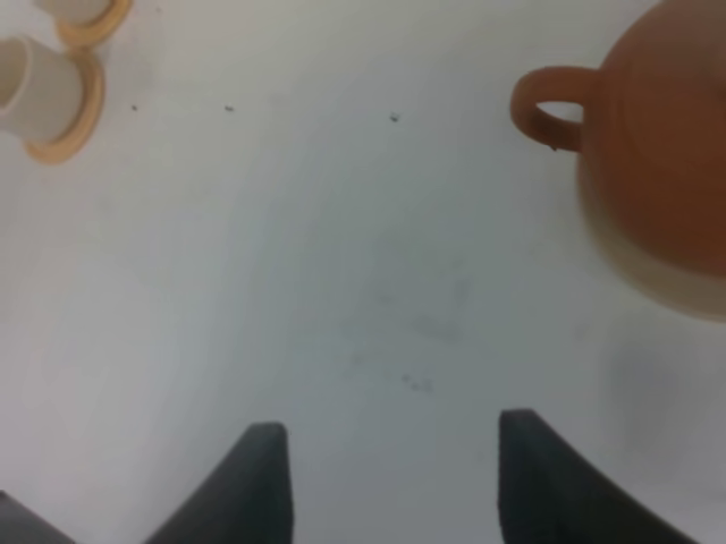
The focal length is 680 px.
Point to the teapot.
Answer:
(664, 149)

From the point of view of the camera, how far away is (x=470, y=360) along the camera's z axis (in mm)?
262

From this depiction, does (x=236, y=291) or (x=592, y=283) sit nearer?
(x=592, y=283)

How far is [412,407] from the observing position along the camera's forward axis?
269 mm

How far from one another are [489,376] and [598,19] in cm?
14.2

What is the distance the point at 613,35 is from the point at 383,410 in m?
0.169

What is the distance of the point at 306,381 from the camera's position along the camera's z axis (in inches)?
11.54

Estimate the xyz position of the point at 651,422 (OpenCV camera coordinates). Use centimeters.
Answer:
(9.6, 4.8, 22.8)

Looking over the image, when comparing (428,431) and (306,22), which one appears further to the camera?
(306,22)

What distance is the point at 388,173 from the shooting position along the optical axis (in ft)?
0.969

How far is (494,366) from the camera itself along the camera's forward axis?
257 mm

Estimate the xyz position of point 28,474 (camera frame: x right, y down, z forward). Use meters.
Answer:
(-0.177, 0.106, 0.368)

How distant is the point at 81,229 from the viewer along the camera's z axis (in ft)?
1.275

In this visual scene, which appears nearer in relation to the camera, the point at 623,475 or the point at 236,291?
the point at 623,475

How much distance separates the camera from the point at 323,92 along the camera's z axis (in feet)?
1.057

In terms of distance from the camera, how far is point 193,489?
12.16 inches

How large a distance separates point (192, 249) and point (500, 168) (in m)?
0.159

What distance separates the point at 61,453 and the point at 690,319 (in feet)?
1.000
